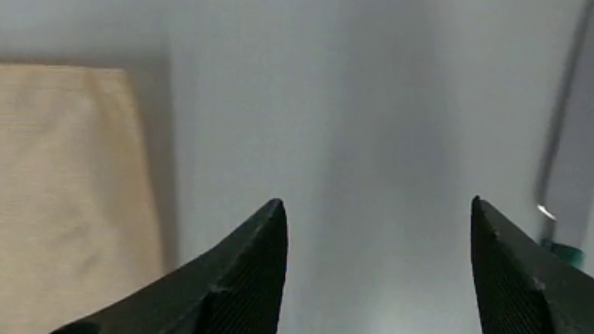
fingertips → the cloth at pixel (22, 228): 104 mm
